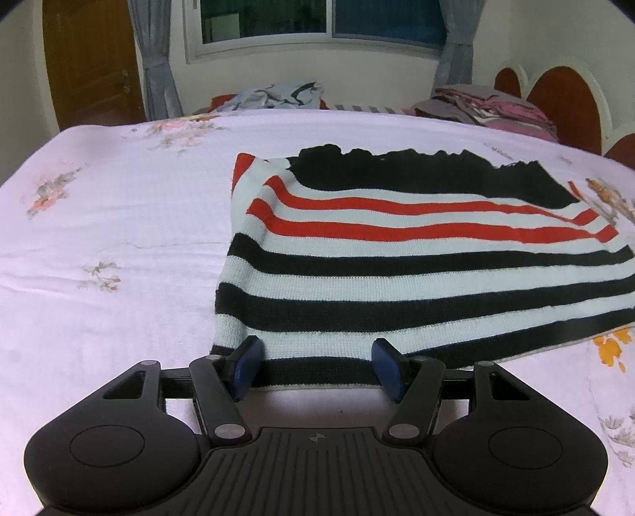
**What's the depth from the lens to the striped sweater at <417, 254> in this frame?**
0.200 m

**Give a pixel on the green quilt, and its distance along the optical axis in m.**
green quilt not visible

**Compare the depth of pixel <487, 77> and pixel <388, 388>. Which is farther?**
pixel <487, 77>

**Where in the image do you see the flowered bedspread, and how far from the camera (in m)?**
<118, 222>, 0.241 m

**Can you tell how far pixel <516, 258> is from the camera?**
0.198 m

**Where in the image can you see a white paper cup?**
not found

